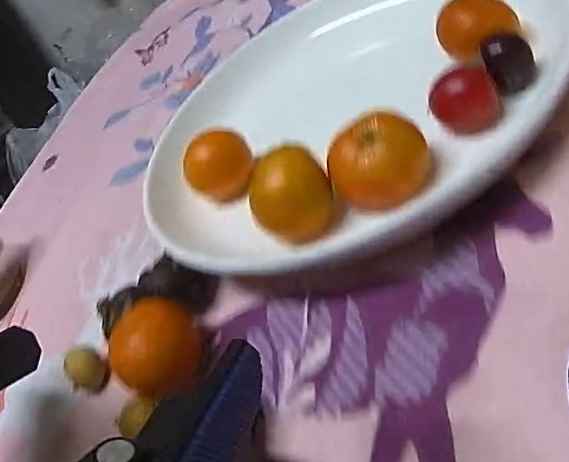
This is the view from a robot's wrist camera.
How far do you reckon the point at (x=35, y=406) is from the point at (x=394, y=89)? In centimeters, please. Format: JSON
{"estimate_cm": 29.7}

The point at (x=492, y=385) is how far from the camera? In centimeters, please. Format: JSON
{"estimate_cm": 15.7}

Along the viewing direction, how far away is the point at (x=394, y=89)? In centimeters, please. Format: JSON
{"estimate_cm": 28.9}

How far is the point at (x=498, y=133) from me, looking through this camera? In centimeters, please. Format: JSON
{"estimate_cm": 21.7}

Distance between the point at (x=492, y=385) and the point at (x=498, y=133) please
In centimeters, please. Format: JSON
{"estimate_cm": 11.5}

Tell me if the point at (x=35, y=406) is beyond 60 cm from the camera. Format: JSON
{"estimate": false}

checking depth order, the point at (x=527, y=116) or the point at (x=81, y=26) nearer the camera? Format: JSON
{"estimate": "point at (x=527, y=116)"}

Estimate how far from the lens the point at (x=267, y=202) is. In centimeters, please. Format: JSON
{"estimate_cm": 22.9}

